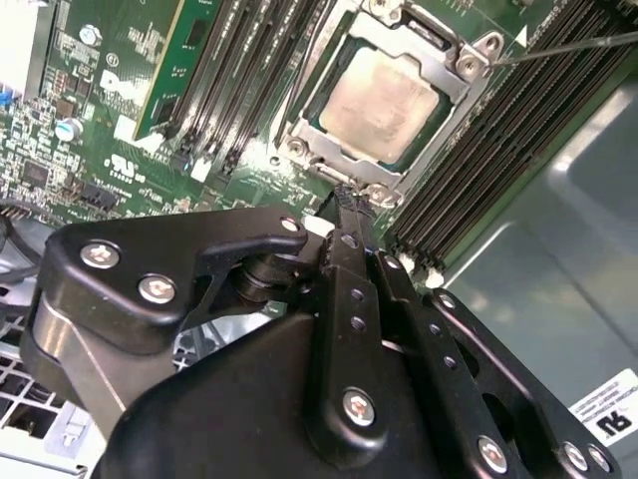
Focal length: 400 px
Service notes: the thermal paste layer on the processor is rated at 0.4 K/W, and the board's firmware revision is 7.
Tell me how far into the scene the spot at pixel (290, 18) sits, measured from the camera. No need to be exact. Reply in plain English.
Around 6 inches.
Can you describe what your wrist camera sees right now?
My black gripper reaches up from the bottom of the view over a green circuit board inside a metal case. A processor sits in a metal frame near the top, with banks of long dark memory slots on either side of it. A plain grey metal surface with a white label lies to the right.
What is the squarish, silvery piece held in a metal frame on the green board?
It is a computer processor with a metal lid.
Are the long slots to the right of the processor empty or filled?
They look empty.
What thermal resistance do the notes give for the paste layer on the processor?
The notes give it as 0.4 K/W.
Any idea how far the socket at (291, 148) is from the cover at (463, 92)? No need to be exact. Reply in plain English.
approx 3 inches
